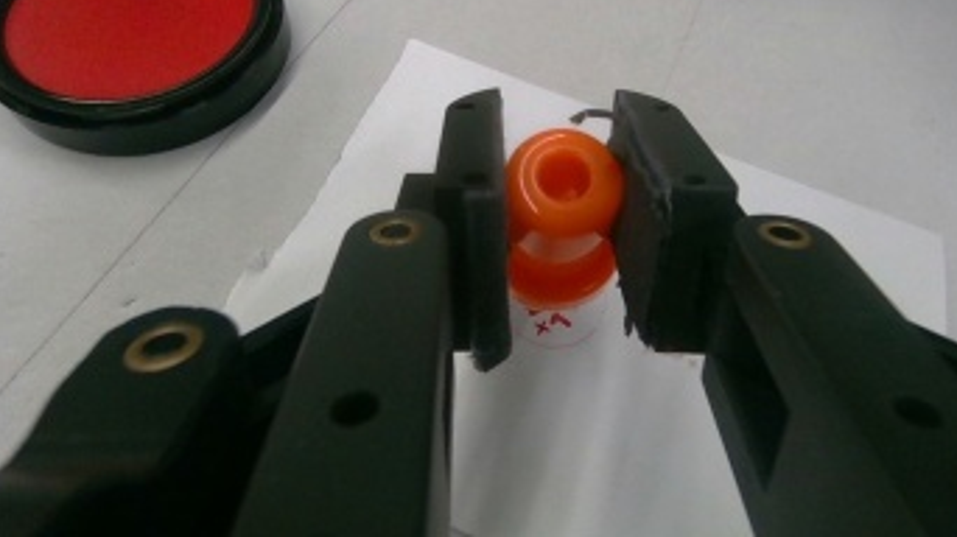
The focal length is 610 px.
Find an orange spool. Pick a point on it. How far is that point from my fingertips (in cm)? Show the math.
Where the fingertips would meet: at (541, 175), depth ≈ 10.8 cm
Orange spool: at (561, 166), depth ≈ 10.3 cm
Forward = object depth - fingertip depth = 10.3 - 10.8 = -0.5 cm
Right of the fingertips ≈ 0.3 cm
Down from the fingertips ≈ -0.1 cm
Straight-line distance = sqrt(forward^2 + right^2 + down^2) = sqrt((-0.5)^2 + 0.3^2 + (-0.1)^2) = 0.6 cm
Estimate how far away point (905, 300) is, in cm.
14.4
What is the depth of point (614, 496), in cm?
11.5
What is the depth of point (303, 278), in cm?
13.0
